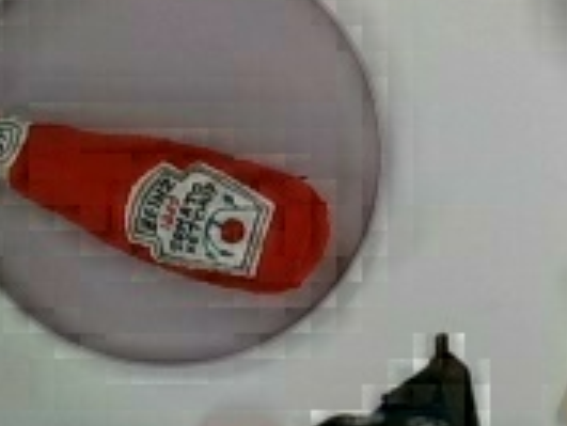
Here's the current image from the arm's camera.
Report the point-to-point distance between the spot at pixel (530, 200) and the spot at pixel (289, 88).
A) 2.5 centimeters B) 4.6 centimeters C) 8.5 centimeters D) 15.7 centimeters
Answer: D
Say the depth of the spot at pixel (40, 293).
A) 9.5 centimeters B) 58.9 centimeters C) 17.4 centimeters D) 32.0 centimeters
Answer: B
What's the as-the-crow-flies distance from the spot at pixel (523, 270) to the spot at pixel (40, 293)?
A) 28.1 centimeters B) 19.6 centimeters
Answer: A
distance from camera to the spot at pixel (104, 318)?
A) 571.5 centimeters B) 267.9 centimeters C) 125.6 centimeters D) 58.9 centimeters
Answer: D
